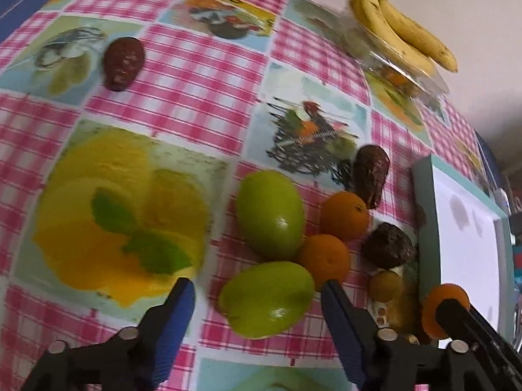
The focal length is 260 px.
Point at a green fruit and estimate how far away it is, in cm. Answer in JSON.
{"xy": [266, 305], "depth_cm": 11.8}
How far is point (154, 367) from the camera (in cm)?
6.4
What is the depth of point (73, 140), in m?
0.137
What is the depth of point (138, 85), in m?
0.167
